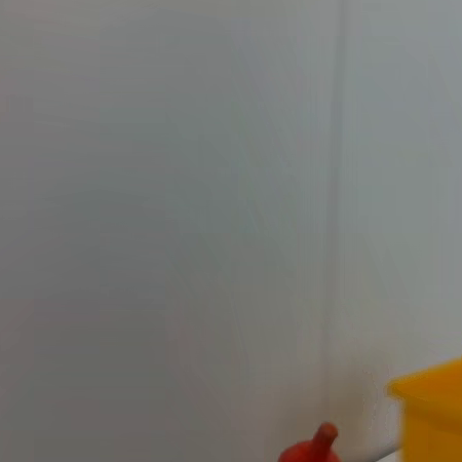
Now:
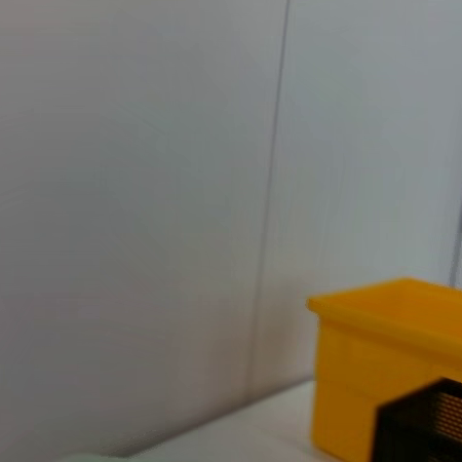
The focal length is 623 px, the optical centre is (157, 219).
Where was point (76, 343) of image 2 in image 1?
[137, 438]
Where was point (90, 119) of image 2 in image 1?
[151, 199]
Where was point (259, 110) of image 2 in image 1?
[324, 173]
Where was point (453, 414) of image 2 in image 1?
out of view
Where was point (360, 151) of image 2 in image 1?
[430, 207]
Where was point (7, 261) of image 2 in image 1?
[65, 357]
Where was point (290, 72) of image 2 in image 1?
[355, 131]
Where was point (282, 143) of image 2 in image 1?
[349, 206]
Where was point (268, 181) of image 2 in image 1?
[335, 247]
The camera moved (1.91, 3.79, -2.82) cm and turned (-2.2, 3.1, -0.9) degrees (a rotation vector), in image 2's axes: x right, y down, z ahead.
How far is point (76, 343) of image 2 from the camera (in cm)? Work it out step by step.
Match in image 1: (137, 438)
Lens distortion: small
Without the rotation = (137, 438) rotated by (2.2, -3.1, 0.9) degrees = (100, 412)
Parallax in y = 412 - 343 = 69 px
Pixels from centre = 412 - 219 = 193 px
Depth = (focal length * move down - pixels from centre * move ahead) / parallax = (623 * 3.79 - 193 * (-2.82)) / 69 = (2361.17 - (-544.26)) / 69 = 2905.43 / 69 = 42.1 cm
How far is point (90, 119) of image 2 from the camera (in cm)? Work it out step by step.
Match in image 1: (151, 199)
Lens distortion: small
Without the rotation = (151, 199) rotated by (2.2, -3.1, 0.9) degrees = (118, 175)
Parallax in y = 175 - 119 = 56 px
Pixels from centre = 175 - 219 = -44 px
Depth = (focal length * move down - pixels from centre * move ahead) / parallax = (623 * 3.79 - (-44) * (-2.82)) / 56 = (2361.17 - 124.08) / 56 = 2237.09 / 56 = 39.9 cm
